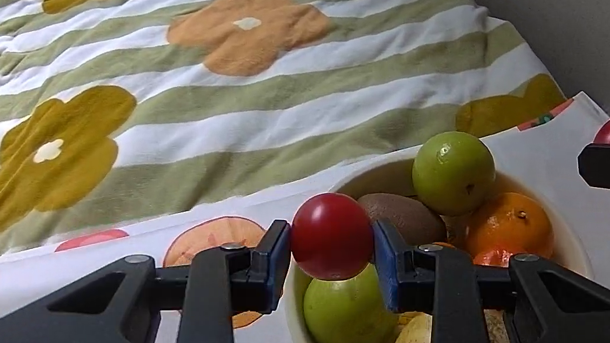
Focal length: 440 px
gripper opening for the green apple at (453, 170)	5.2 centimeters.
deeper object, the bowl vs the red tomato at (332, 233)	The bowl.
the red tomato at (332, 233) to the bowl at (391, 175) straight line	16.5 centimeters.
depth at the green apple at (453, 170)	25.9 centimeters.
